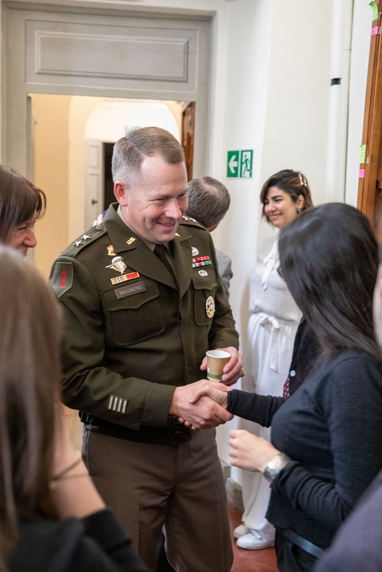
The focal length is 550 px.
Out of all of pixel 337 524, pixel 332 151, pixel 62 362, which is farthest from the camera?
pixel 332 151

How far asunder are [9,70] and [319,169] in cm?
207

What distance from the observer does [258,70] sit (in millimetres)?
3201

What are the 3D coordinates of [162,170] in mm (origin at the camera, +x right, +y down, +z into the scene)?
(-90, -369, 1746)

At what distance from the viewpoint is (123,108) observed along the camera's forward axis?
910cm

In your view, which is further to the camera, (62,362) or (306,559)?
(62,362)

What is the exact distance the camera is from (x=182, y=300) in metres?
1.83

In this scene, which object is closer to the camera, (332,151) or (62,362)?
(62,362)

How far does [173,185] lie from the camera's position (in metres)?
1.76

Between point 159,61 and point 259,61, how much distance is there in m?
0.77

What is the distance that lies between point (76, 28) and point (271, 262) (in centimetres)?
199

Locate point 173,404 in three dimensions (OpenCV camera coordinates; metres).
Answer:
(-0.05, 0.36, 1.66)

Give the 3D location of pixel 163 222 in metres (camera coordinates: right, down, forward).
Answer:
(-0.09, -0.21, 1.79)

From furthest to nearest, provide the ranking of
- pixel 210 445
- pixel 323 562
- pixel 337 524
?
1. pixel 210 445
2. pixel 337 524
3. pixel 323 562

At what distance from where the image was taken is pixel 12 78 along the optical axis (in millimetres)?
3547

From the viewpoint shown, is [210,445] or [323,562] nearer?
[323,562]

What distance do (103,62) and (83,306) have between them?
247 centimetres

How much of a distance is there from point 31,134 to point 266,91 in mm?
1645

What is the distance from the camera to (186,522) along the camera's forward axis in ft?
6.12

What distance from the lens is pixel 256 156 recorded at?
3232 millimetres

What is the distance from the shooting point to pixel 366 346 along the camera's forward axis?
1110mm

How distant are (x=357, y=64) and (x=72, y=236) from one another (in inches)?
225

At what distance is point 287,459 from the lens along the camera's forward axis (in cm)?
120
